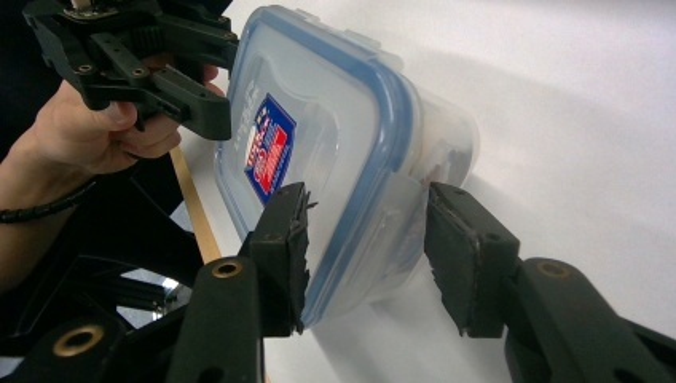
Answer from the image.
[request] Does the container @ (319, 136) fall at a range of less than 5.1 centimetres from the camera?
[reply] No
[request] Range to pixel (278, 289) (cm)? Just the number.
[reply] 7.0
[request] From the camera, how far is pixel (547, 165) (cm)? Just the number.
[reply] 13.1
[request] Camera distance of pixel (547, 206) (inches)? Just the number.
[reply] 4.9
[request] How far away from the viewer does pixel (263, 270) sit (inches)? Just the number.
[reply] 2.7
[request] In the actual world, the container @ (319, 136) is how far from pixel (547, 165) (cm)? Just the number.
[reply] 9.1
